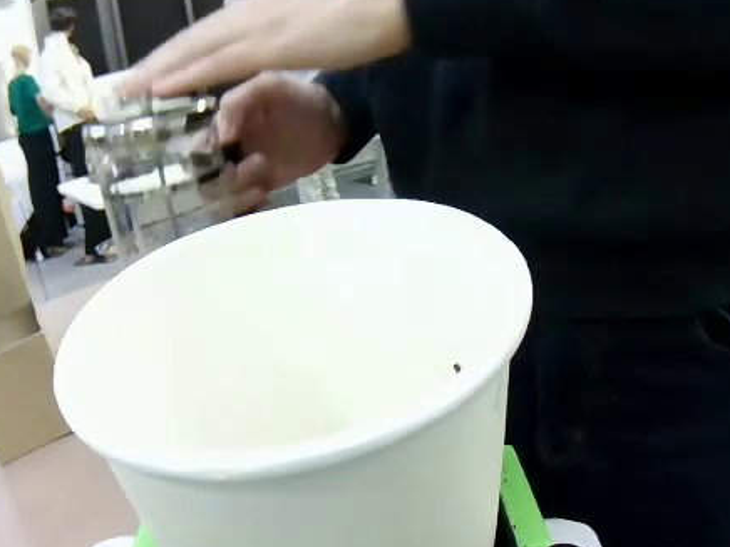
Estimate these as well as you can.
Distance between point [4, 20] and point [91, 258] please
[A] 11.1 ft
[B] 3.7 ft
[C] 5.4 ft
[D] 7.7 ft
A
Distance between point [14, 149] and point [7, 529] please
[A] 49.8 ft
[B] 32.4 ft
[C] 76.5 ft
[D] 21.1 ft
D
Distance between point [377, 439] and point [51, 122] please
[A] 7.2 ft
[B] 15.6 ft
B
